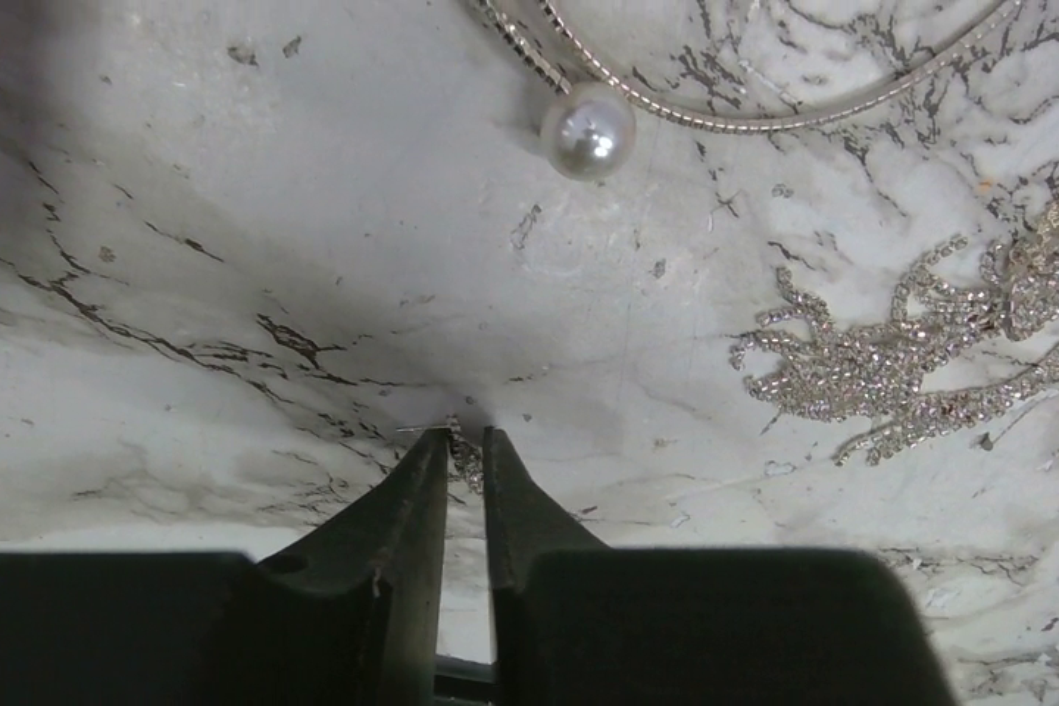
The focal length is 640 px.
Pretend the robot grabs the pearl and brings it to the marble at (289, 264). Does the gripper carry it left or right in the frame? Left
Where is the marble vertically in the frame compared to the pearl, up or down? Down
